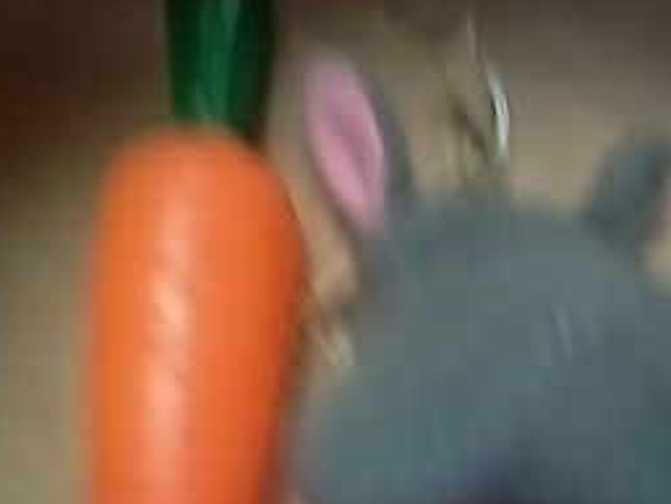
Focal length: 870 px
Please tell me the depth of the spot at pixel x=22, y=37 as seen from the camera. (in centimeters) It's about 16.3 cm away.
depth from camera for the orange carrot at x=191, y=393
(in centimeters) 10.9 cm.
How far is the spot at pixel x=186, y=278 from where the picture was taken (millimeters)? Close to 114 mm.
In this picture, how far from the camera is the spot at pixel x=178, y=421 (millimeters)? It's roughly 108 mm from the lens.
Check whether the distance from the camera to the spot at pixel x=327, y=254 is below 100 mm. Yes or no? No
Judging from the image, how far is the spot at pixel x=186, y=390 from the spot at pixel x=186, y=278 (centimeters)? Roughly 1.5 cm in a straight line.
